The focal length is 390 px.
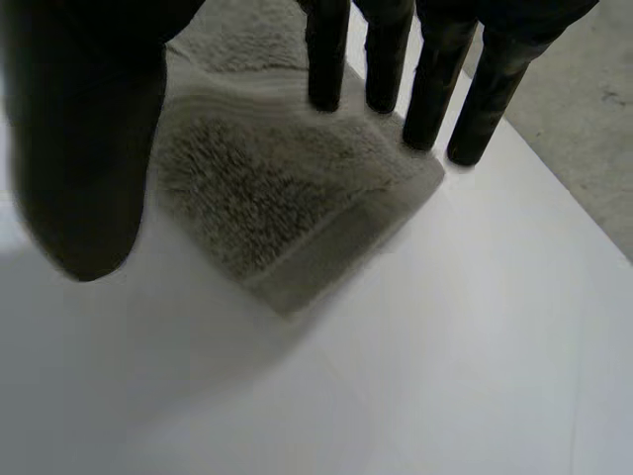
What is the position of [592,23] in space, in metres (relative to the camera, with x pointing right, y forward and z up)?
(0.348, 0.480, 0.262)

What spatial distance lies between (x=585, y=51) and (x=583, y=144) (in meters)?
0.118

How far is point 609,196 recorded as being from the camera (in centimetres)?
53.2

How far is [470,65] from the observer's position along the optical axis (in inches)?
22.35

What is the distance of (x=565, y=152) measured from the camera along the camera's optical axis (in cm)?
54.4

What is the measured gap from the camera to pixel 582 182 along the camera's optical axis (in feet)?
1.789

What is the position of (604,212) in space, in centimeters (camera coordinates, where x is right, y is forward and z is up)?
(41.0, 54.2, 3.1)

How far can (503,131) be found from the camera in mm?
531

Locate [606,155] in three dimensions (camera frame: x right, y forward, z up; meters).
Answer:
(0.395, 0.518, 0.105)

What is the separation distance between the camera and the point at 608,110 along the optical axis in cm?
50.0

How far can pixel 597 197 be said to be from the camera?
54.1cm

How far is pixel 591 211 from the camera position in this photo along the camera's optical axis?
550 mm

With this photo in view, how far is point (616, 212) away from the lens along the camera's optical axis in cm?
53.4

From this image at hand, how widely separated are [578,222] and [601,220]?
0.251ft
